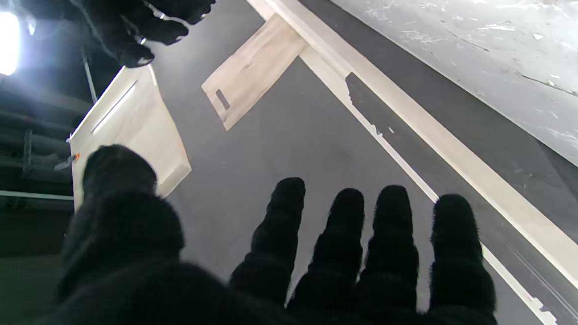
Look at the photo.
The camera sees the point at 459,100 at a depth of 0.453m.
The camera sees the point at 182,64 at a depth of 0.925m.
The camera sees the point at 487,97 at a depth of 0.413m.
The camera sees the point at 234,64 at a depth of 0.771m.
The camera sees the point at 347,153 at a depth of 0.554m.
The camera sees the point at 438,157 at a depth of 0.456m.
